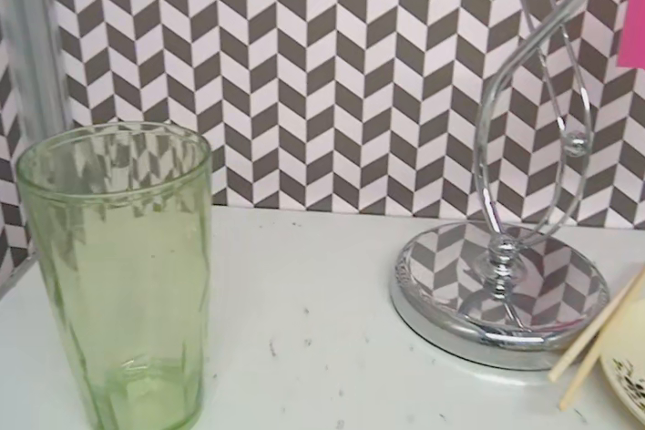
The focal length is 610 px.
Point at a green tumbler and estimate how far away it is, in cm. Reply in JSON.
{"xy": [137, 239], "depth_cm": 27.1}
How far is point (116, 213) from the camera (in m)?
0.263
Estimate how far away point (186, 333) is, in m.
0.306
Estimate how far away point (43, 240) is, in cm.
27.2
